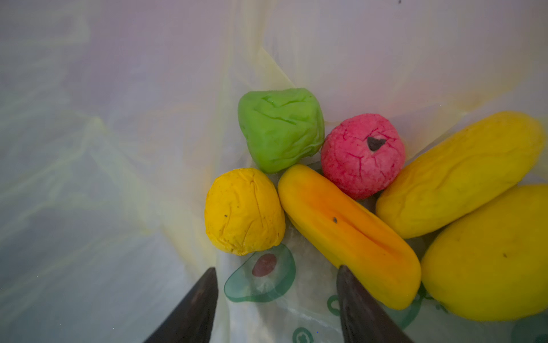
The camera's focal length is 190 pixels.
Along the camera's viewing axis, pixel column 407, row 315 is 14.5 centimeters out.
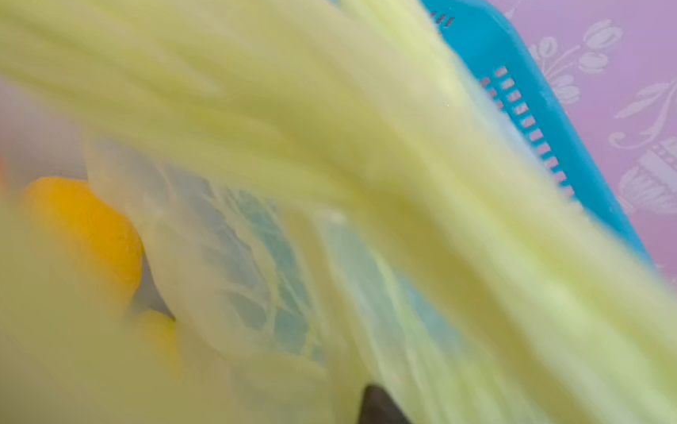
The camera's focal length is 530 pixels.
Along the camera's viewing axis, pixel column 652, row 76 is 48.4 centimeters out.
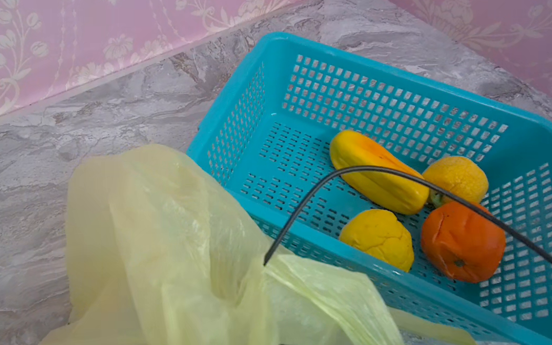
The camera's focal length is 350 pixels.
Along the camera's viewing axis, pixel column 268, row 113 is 52.4 centimeters out.
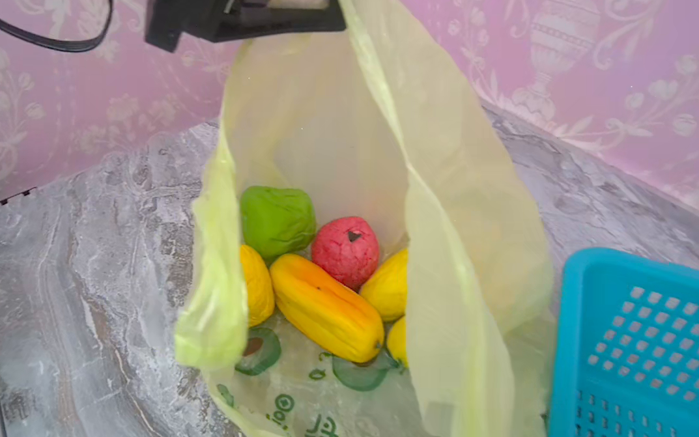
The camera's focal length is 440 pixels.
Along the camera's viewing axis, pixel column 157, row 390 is 35.7 centimeters out.
